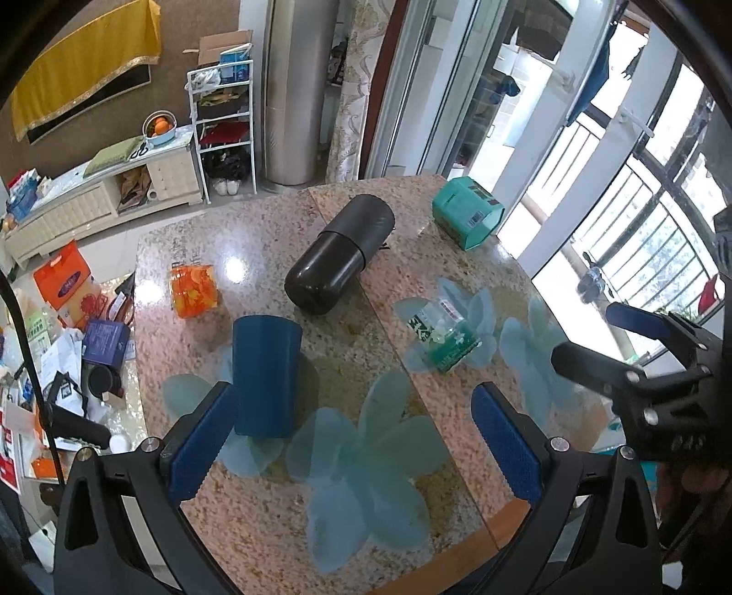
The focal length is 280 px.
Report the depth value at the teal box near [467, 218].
41.2 cm
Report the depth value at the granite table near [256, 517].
21.6 cm
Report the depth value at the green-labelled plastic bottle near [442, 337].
30.6 cm
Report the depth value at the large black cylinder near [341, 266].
32.5 cm
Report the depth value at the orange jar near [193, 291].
28.1 cm
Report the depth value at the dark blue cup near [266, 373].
24.6 cm
